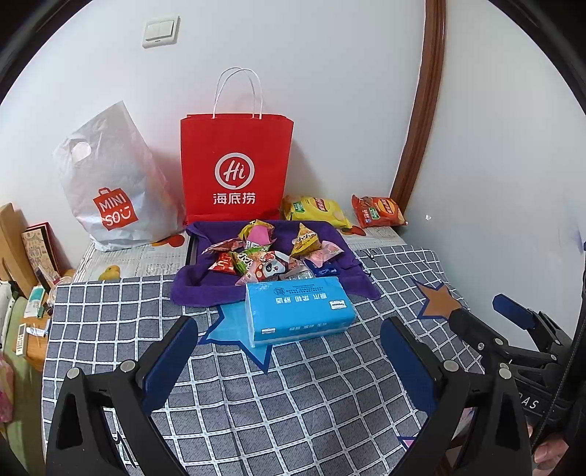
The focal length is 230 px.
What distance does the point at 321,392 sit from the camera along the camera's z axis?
26.5 cm

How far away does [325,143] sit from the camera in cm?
58.8

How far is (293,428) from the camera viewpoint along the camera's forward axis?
22.1 cm

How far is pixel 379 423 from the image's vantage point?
0.234 metres

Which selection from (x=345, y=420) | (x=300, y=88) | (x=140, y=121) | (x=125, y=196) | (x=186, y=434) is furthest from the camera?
(x=300, y=88)

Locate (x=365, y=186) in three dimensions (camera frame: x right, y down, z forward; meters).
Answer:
(0.264, -0.234, 0.719)

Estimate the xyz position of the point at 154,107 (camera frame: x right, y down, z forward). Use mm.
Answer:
(-327, -359, 389)

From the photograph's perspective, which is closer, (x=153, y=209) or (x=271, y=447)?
(x=271, y=447)

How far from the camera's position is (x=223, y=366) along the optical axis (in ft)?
0.922

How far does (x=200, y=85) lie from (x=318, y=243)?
474 millimetres

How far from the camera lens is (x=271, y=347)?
1.051ft

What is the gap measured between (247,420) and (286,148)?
0.479 metres

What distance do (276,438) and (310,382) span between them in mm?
96

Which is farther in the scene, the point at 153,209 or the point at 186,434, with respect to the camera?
the point at 153,209

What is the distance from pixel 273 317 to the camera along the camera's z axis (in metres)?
0.298

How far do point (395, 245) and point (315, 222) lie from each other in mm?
251

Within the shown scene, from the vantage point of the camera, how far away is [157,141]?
17.48 inches

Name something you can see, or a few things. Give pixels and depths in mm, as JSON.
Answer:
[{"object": "purple cloth-lined tray", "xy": [205, 289], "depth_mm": 339}, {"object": "grey-and-white checked tablecloth", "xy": [300, 402], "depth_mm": 249}]
